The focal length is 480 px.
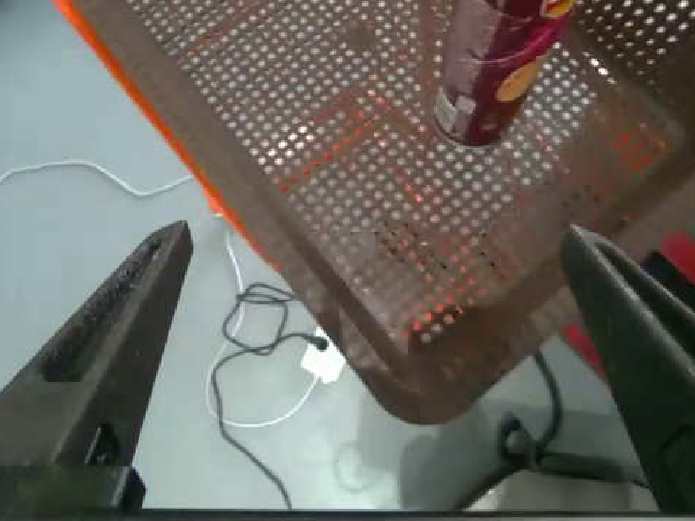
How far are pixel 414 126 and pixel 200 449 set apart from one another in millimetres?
976

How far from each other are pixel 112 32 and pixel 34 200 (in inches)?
42.04

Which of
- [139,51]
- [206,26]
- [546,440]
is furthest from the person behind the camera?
[546,440]

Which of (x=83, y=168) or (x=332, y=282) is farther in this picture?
(x=83, y=168)

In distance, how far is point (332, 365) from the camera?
3.595 feet

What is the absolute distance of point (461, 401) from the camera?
26.8 cm

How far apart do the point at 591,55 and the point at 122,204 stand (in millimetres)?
1109

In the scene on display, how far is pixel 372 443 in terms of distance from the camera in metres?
1.070

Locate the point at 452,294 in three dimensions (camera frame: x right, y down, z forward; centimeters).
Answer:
(7.8, 2.5, 35.3)

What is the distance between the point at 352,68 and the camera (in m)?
0.400

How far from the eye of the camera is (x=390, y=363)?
286mm

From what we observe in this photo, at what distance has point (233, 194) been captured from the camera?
0.981 feet

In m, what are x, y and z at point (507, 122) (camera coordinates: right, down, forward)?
(0.118, -0.102, 0.351)

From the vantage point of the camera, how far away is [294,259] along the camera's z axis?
28.9cm

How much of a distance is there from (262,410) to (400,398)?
902mm

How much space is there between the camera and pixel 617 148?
0.375 m

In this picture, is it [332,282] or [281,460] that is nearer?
[332,282]

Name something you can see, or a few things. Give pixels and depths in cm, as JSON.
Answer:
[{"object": "chips can", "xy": [491, 65], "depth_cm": 27.7}]
